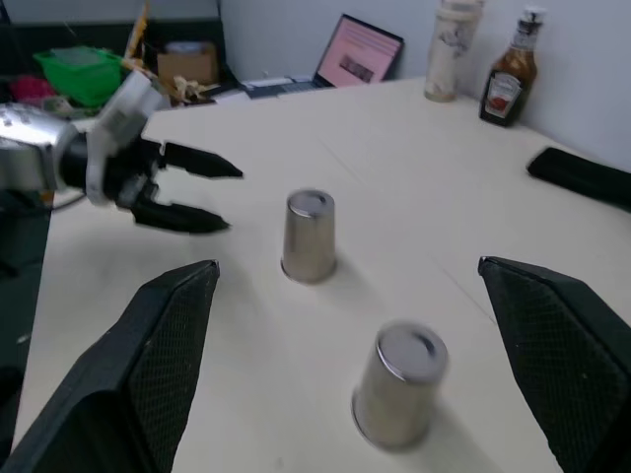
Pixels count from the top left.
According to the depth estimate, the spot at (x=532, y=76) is 65 cm from the camera.
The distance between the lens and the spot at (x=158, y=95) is 30 cm.
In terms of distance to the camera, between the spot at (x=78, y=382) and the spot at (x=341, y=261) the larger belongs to the spot at (x=341, y=261).
